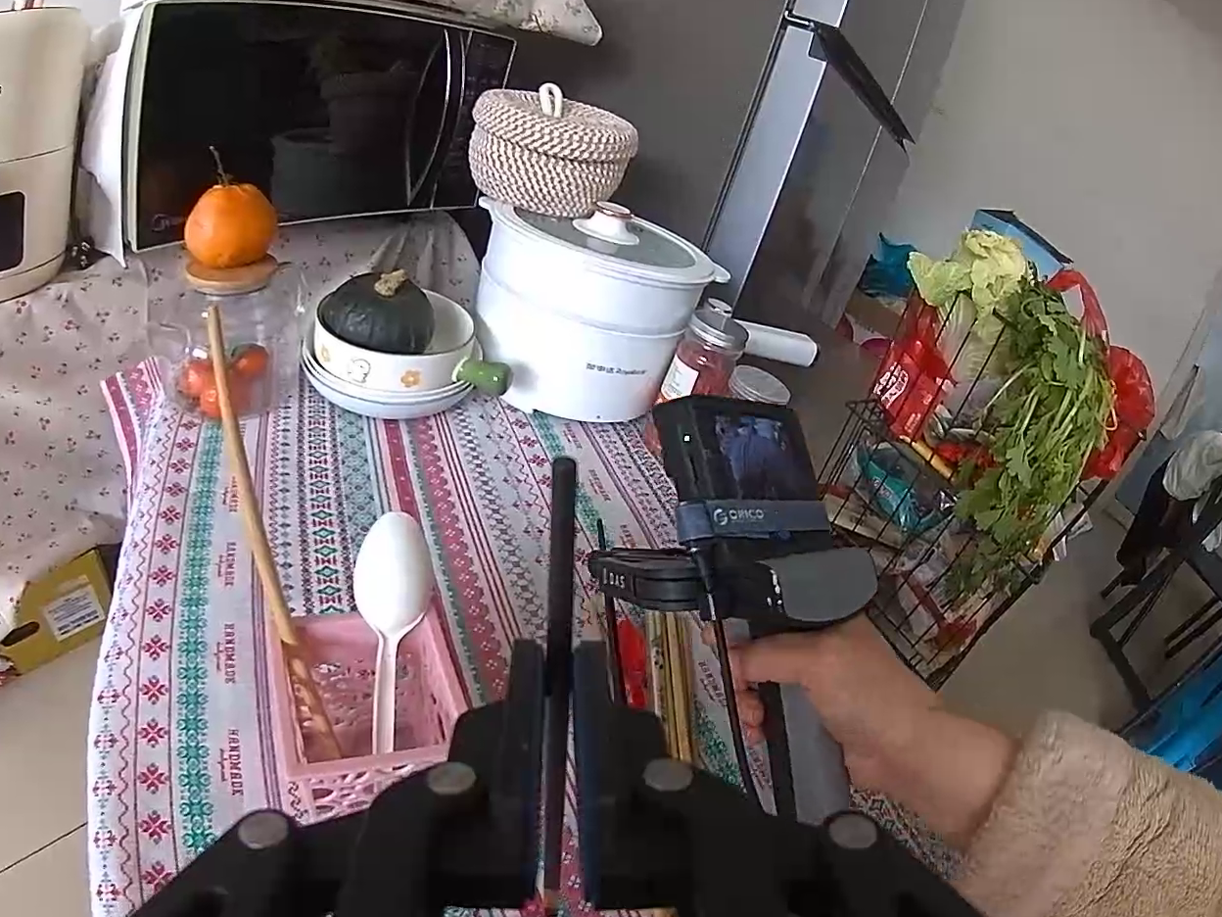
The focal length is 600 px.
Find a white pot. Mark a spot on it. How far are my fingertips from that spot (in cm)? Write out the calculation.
Where the fingertips would meet: pixel (554, 665), depth ≈ 13.1 cm
White pot: pixel (585, 305), depth ≈ 50.1 cm
Ahead = object depth − fingertip depth = 50.1 − 13.1 = 37.0 cm
Right of the fingertips ≈ 2.5 cm
Down from the fingertips ≈ -21.0 cm
Distance = √(ahead² + right² + down²) = √(37.0² + 2.5² + (-21.0)²) = 42.6 cm
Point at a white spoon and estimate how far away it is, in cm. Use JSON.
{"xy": [395, 556], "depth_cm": 24.7}
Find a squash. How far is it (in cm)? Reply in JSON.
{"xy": [378, 309], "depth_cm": 47.3}
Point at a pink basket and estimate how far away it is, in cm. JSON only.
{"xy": [340, 645], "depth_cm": 25.6}
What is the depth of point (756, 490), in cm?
26.9
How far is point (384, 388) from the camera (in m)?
0.486
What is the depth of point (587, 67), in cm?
70.5
